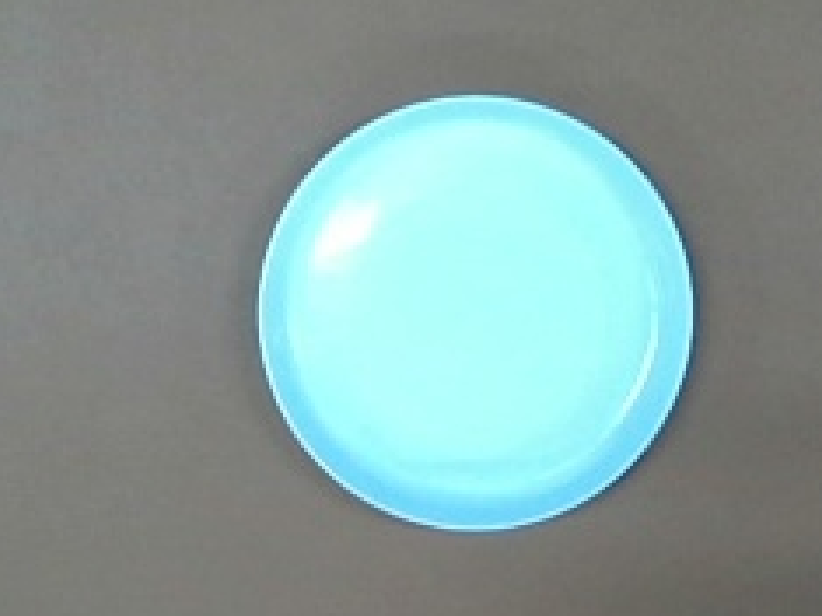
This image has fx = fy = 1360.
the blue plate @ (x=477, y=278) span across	0.19 m
